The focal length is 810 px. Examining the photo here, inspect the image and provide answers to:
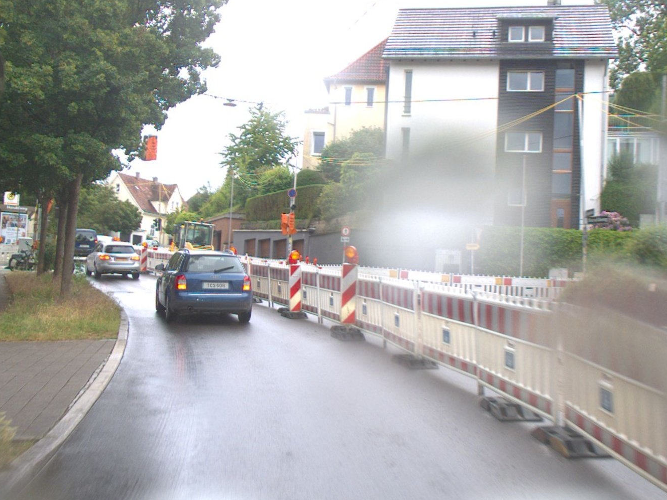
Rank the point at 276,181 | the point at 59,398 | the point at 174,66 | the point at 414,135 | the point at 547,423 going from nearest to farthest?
the point at 547,423
the point at 59,398
the point at 174,66
the point at 414,135
the point at 276,181

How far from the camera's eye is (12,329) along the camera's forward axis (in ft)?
46.2

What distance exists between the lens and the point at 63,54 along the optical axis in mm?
15588

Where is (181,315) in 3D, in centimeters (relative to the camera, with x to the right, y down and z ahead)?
(-301, 123, 1612)

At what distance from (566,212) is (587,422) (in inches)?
1288

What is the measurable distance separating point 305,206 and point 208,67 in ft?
80.7

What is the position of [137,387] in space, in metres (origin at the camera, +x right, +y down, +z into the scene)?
(-2.12, 1.42, 8.83)

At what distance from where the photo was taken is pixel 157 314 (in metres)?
18.1

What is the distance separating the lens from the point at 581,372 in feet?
21.2

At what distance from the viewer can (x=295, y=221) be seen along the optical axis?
38616mm

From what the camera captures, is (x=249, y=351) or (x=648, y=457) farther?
(x=249, y=351)

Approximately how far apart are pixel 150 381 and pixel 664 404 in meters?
5.93

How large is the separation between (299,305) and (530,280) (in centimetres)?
1687

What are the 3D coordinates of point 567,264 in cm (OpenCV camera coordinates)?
(1003, 60, 3455)

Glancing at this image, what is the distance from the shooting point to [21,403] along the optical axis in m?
7.72

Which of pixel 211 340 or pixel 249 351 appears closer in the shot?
pixel 249 351

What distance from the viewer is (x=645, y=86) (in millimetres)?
50066

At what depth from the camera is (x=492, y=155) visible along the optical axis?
38.5 m

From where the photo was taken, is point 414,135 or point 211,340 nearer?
point 211,340

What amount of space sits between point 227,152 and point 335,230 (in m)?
41.0

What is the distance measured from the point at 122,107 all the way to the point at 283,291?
6.12 meters

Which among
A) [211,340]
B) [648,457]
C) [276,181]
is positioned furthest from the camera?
[276,181]

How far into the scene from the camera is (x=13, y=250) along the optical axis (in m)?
35.9
